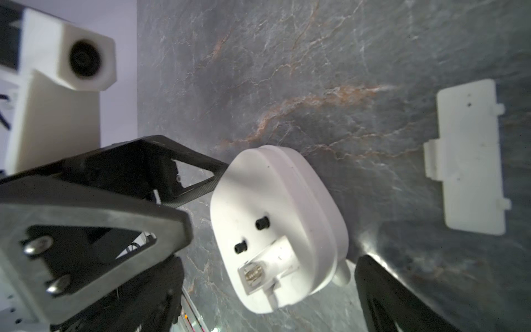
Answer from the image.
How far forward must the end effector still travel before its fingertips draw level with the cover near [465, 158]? Approximately 9 mm.
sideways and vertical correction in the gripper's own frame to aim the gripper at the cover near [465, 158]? Move 84 mm to the right and 54 mm up.
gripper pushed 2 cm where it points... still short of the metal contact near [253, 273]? No
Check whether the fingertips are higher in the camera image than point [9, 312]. Yes.
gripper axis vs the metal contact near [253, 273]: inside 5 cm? Yes
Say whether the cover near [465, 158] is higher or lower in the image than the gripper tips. In the image, the cover near [465, 158] appears higher than the gripper tips.
